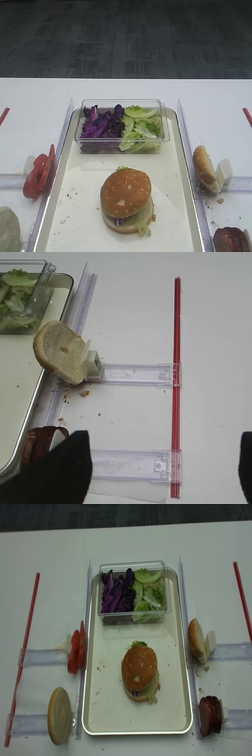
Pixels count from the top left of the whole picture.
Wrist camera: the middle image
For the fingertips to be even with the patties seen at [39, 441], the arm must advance 14.4cm.
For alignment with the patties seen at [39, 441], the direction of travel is left.
